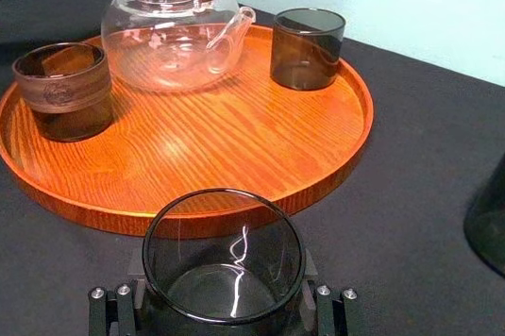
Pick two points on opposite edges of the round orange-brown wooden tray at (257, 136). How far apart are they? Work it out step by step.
Actual size ≈ 28.9 cm
Edges: (18, 181), (370, 95)
Size in the image = √((370 − 18)² + (181 − 95)²) = 362 px
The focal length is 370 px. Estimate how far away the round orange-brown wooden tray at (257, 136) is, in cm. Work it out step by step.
Distance from the camera = focal length × actual size ÷ size in the image = 370 × 28.9 ÷ 362 = 29.5 cm
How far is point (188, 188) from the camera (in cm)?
25.9
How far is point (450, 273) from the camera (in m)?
0.206
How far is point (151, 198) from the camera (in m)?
0.251
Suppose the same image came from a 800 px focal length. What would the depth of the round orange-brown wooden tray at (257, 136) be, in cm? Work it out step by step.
Distance from the camera = focal length × actual size ÷ size in the image = 800 × 28.9 ÷ 362 = 63.9 cm
